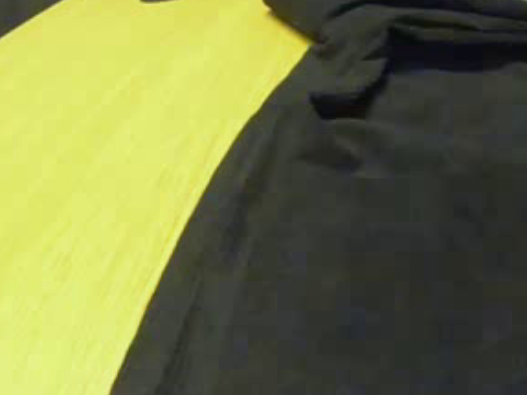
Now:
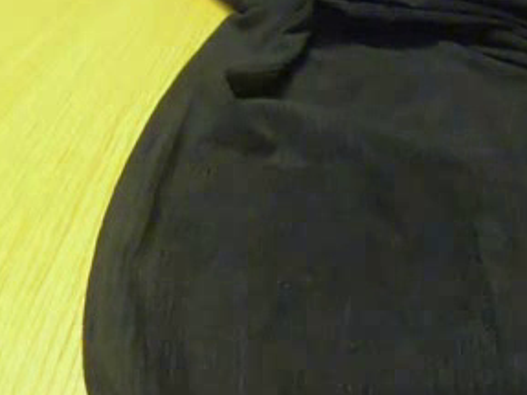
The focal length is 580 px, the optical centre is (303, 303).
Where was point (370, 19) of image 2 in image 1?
[443, 43]
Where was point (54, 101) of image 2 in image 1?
[151, 129]
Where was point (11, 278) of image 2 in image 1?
[116, 282]
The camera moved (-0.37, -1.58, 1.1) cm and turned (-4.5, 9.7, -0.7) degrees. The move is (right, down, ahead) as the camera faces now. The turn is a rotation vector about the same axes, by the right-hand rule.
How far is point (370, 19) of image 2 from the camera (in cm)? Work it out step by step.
In image 1: (443, 43)
Lens distortion: too large to triangulate
Depth: about 27.2 cm
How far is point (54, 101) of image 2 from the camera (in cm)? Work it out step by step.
In image 1: (151, 129)
Lens distortion: too large to triangulate
Depth: about 24.4 cm
